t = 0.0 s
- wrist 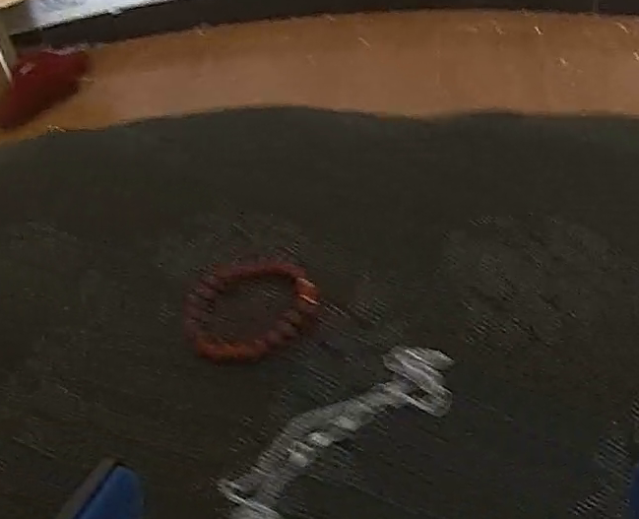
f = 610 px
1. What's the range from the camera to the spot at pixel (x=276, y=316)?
About 30.4 cm from the camera.
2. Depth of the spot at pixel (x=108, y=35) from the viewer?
It's roughly 163.8 cm from the lens.
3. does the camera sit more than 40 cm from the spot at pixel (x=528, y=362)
No.
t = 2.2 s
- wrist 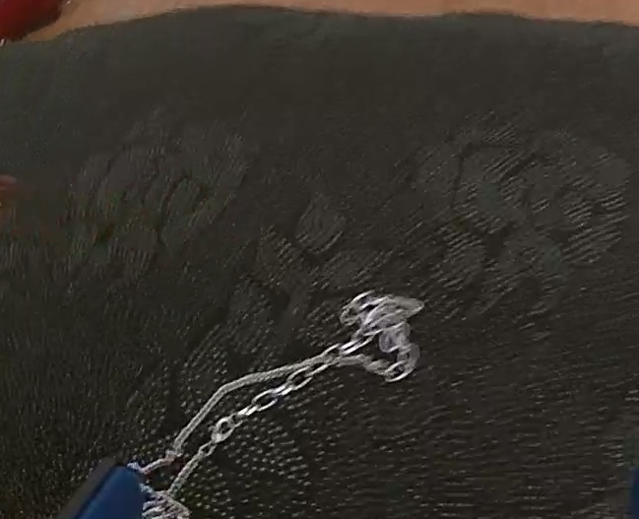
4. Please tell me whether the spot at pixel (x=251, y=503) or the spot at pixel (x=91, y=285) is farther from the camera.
Probably the spot at pixel (x=91, y=285).
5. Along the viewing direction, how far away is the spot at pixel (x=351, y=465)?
It's roughly 17.9 cm from the lens.
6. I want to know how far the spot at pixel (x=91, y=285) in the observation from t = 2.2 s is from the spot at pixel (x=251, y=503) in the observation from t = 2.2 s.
I'd say 11.6 cm.
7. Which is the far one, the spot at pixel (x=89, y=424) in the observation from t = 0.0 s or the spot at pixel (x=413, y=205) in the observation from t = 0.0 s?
The spot at pixel (x=413, y=205) in the observation from t = 0.0 s is the farther one.
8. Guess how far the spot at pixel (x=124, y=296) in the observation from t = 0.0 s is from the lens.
About 33.2 cm.
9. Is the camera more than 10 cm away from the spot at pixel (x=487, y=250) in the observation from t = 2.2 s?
Yes.
